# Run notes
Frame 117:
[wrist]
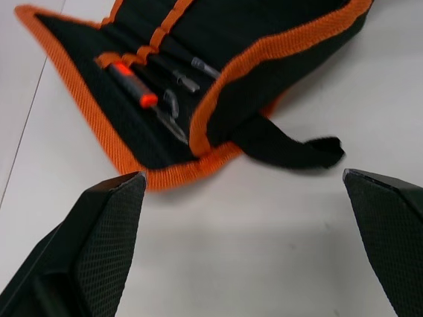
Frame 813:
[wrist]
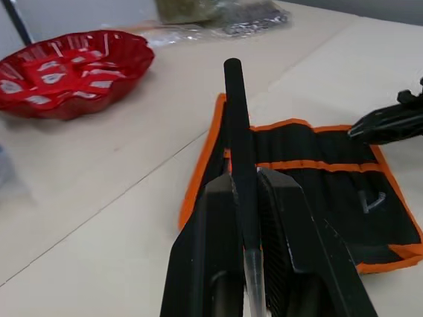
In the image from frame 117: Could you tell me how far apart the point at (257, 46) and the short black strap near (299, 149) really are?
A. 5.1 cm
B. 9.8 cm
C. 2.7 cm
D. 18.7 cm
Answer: A
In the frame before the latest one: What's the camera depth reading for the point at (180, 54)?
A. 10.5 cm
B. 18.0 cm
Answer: B
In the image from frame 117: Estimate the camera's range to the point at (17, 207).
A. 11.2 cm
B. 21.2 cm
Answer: B
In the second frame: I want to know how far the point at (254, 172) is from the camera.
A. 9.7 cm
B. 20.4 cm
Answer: A
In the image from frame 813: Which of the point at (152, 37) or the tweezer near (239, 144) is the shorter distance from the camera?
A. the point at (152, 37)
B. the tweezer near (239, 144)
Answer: B
